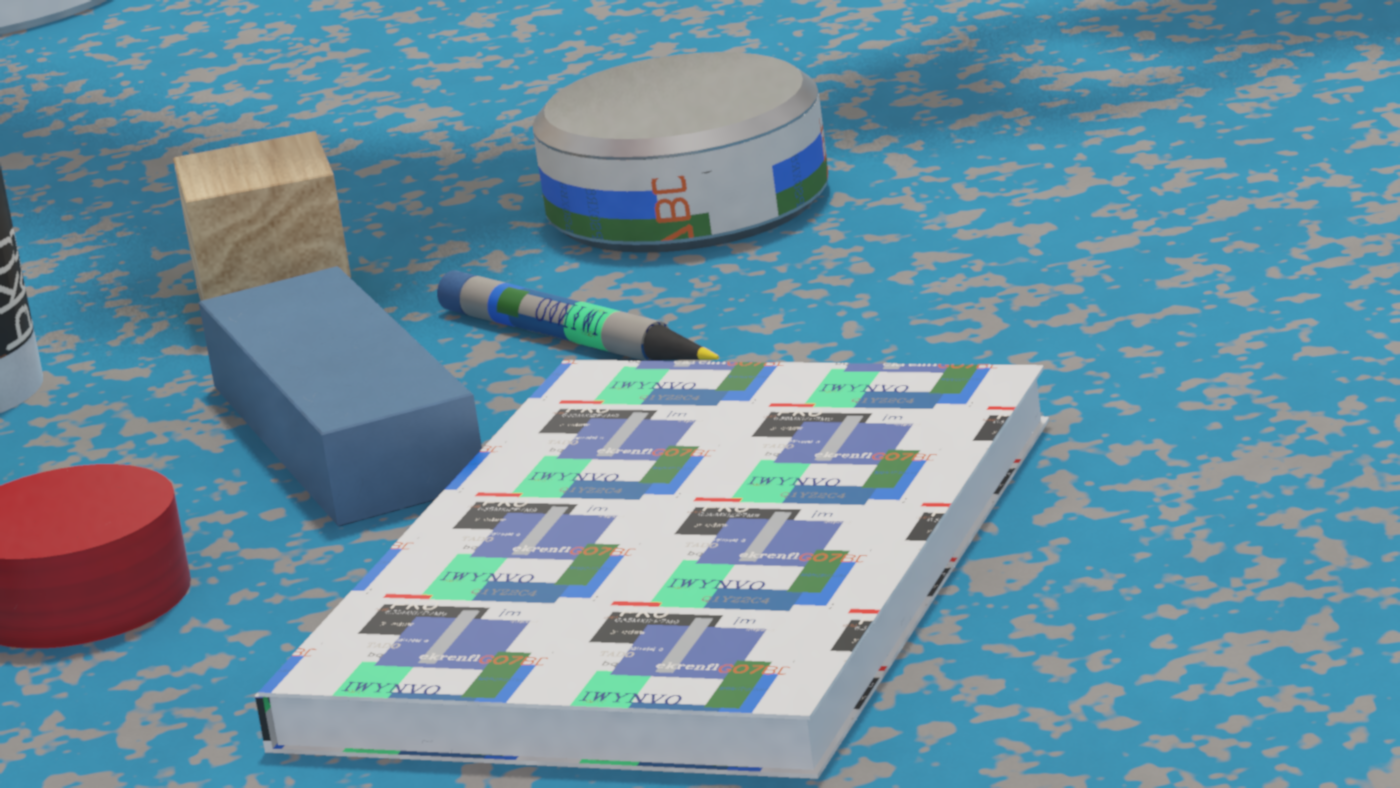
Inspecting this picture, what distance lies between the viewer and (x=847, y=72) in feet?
4.448

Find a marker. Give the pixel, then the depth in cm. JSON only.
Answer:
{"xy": [566, 319], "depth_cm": 115.7}

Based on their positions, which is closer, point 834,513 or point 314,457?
point 834,513

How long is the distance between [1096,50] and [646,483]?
1.214 ft

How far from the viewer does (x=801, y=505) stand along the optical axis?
100.3cm

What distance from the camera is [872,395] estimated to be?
106.1cm

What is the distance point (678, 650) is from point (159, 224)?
415 mm

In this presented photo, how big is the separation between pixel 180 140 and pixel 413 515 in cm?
34.8

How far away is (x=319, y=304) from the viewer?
1.143m

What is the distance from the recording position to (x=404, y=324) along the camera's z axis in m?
1.195

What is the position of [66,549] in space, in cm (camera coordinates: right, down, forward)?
(-15.2, 3.7, 101.3)

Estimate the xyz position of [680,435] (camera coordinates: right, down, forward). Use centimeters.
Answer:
(-0.5, 1.0, 105.3)

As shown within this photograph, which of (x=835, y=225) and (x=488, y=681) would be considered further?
(x=835, y=225)

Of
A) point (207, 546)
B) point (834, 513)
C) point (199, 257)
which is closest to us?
point (834, 513)

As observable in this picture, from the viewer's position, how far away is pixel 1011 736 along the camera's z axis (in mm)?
912

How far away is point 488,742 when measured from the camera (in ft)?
3.059

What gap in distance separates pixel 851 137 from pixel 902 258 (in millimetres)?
112

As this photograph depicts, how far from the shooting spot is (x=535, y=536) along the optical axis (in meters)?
1.006
